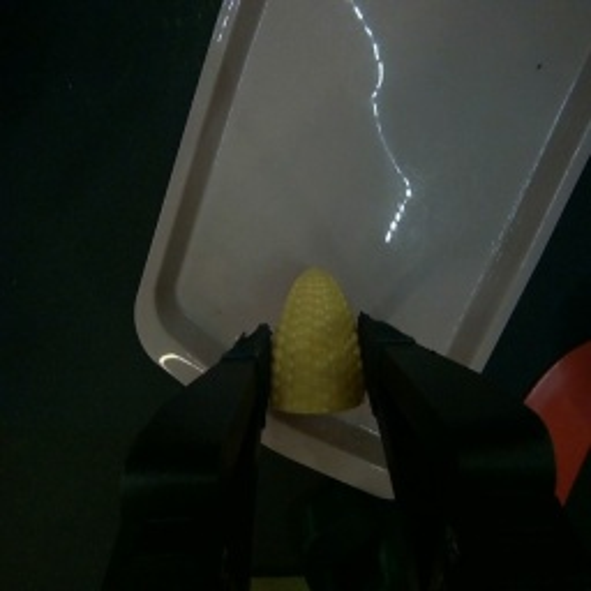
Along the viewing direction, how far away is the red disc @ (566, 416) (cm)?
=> 18.1cm
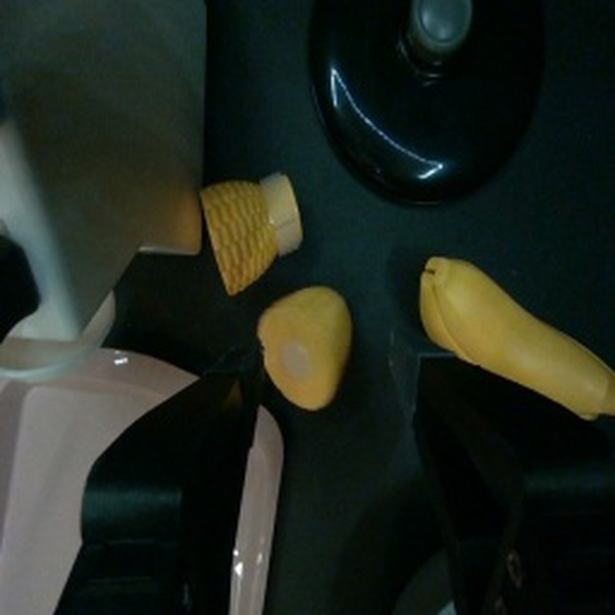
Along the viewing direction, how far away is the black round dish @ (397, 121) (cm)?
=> 19.2cm
